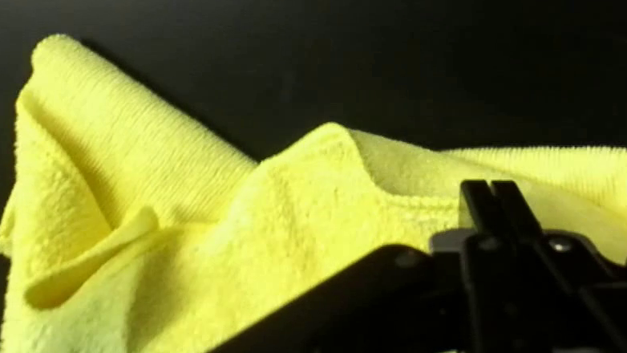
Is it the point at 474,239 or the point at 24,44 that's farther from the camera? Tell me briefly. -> That's the point at 24,44.
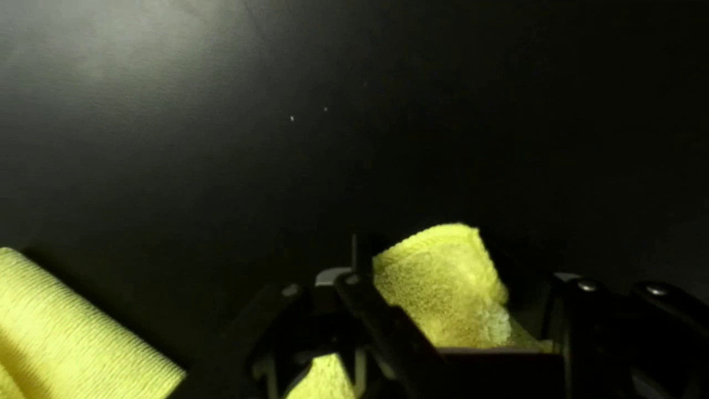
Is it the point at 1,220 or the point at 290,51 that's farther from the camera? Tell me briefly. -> That's the point at 1,220.
